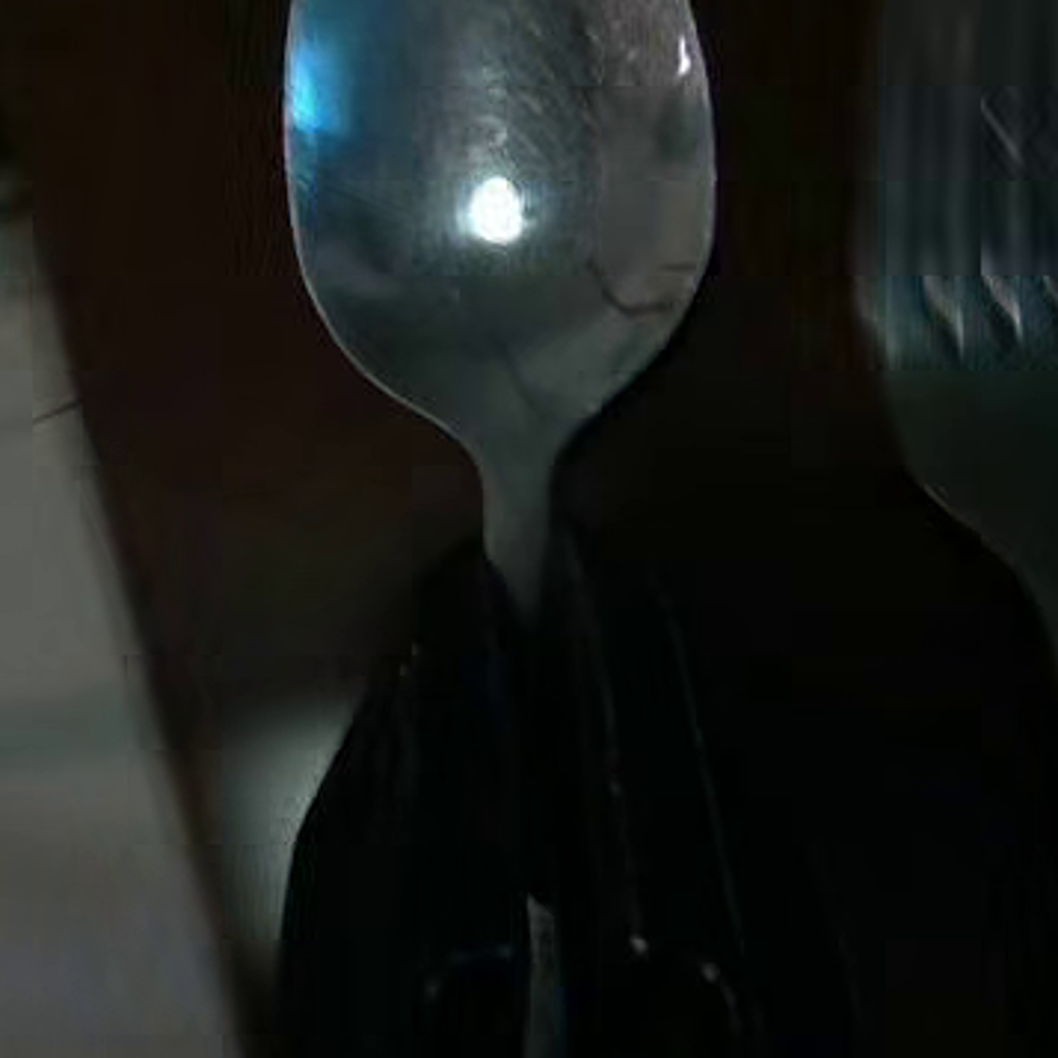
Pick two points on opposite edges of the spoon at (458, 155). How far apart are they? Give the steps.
Real span ≈ 3.9 cm
Opposite edges: (284, 165), (713, 141)
Span in the image = √((713 − 284)² + (165 − 141)²) = 430 px
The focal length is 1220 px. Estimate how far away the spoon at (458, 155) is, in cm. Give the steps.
Depth = focal length × real span / span in the image = 1220 × 3.9 / 430 = 11.1 cm
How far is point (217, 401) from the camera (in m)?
0.115
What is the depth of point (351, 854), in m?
0.074
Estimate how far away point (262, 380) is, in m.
0.115
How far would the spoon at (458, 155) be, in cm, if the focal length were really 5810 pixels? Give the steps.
Depth = focal length × real span / span in the image = 5810 × 3.9 / 430 = 52.7 cm
